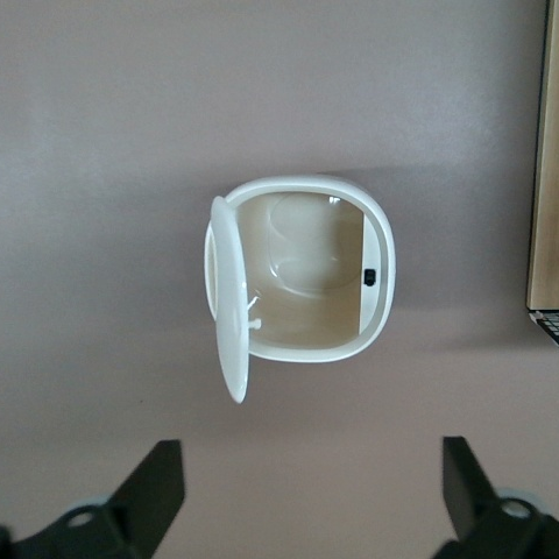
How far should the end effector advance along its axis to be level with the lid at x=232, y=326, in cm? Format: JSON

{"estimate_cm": 10.0}

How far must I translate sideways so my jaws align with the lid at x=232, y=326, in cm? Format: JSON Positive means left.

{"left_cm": 5.4}

